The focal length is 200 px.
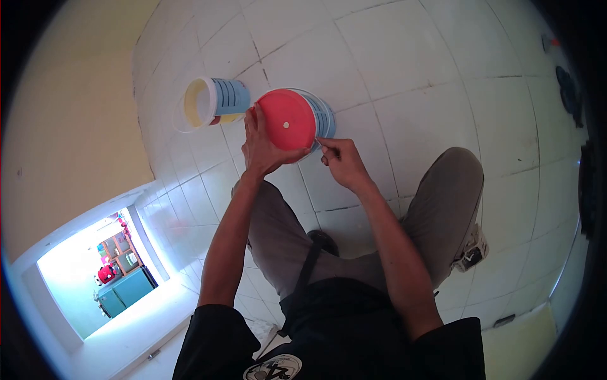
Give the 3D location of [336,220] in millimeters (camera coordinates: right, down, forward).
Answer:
(143, 109, 685)

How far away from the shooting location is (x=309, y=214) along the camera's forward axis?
729 millimetres

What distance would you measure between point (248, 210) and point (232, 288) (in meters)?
0.165

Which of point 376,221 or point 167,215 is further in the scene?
point 167,215

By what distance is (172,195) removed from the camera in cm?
128.0

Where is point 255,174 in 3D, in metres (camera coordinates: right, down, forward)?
(-0.088, -0.033, 0.408)

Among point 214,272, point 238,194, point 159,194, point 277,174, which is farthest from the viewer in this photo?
point 159,194

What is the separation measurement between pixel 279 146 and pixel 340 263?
1.026 ft

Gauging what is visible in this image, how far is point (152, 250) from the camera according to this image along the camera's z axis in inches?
91.87

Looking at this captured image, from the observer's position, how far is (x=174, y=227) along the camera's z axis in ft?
4.978

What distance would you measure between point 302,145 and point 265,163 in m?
0.092

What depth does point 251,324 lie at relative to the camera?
1278 millimetres

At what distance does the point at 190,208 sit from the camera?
1182 mm

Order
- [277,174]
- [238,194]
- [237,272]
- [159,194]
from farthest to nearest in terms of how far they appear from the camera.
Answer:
[159,194] > [277,174] > [238,194] > [237,272]

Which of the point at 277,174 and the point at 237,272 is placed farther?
the point at 277,174

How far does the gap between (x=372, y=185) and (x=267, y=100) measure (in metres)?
0.311

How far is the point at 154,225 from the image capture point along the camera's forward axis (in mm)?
1861

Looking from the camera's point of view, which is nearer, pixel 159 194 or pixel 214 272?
pixel 214 272

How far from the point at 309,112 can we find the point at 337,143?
9.5 centimetres

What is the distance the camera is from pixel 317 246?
0.442 metres

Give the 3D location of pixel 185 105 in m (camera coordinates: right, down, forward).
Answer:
(-0.408, -0.311, 0.577)

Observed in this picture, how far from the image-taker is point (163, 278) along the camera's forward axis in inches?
94.56

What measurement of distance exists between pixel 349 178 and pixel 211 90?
48.6cm
